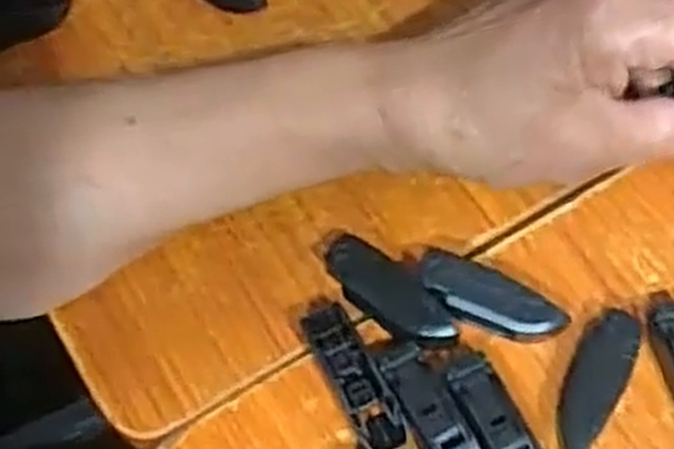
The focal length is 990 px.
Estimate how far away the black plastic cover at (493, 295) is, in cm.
35.3
